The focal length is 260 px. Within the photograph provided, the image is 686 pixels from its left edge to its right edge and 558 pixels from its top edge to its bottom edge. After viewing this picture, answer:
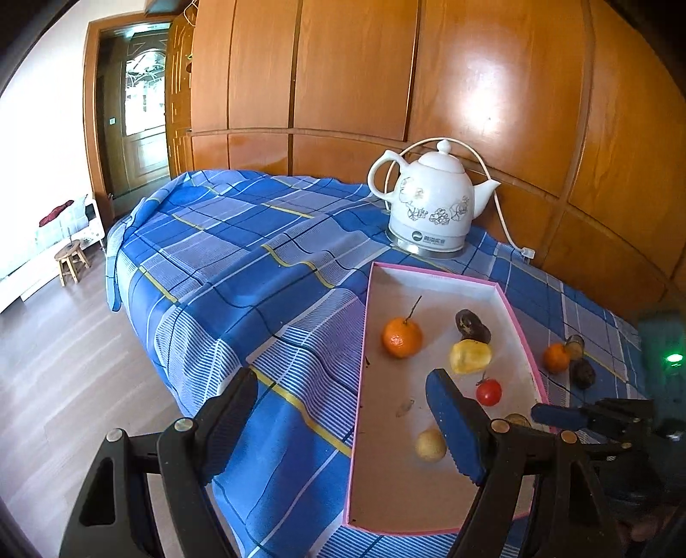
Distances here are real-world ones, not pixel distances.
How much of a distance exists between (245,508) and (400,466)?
12.6 centimetres

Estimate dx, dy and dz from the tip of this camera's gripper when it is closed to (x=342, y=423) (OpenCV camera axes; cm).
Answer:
(0.1, 6.9, 7.4)

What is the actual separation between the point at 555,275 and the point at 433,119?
456mm

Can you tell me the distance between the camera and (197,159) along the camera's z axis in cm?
106.9

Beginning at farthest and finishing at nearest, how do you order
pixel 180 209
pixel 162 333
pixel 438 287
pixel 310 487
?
pixel 180 209
pixel 438 287
pixel 162 333
pixel 310 487

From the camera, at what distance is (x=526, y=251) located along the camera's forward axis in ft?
1.52

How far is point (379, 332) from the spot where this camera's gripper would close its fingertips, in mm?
160

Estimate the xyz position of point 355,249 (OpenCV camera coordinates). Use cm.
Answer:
(2.3, -8.2, 42.5)

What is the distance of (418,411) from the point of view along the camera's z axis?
8.43 inches

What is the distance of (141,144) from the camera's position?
256.1 cm

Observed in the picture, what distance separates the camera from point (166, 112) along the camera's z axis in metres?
1.62

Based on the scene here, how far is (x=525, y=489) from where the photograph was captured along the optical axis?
144mm

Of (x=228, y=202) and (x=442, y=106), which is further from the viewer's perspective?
(x=228, y=202)

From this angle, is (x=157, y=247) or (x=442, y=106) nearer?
(x=157, y=247)

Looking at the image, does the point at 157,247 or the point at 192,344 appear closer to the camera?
the point at 192,344

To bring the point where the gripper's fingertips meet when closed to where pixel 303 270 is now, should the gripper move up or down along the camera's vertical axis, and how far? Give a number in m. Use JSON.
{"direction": "up", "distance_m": 0.073}

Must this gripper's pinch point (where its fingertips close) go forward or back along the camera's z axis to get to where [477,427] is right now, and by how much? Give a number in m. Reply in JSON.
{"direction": "back", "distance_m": 0.060}

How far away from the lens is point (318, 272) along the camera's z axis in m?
0.36

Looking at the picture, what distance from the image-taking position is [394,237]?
46.2cm

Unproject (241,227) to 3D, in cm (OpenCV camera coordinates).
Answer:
(-19.7, -14.3, 48.0)

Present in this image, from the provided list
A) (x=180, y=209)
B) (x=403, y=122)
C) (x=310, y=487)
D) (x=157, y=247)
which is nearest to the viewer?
(x=310, y=487)

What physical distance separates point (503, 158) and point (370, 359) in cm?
50.6

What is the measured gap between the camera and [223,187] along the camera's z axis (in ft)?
2.17

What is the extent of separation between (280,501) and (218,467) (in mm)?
126

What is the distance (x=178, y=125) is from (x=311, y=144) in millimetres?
1972

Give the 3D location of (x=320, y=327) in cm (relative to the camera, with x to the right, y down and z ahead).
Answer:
(-2.1, 2.8, 26.8)

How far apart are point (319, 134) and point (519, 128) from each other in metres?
0.54
